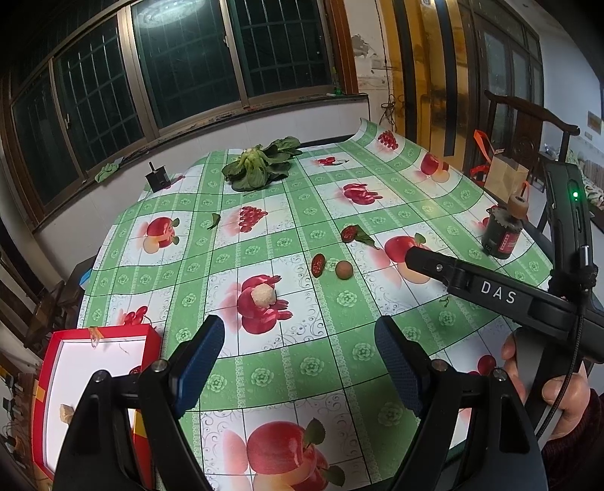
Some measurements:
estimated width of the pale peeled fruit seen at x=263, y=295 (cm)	2.7
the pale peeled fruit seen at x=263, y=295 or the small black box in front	pale peeled fruit
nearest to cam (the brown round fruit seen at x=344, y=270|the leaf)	brown round fruit
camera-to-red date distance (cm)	28.4
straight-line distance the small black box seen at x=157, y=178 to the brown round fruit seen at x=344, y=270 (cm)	53.6
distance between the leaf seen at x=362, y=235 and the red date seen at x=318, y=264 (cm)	9.2
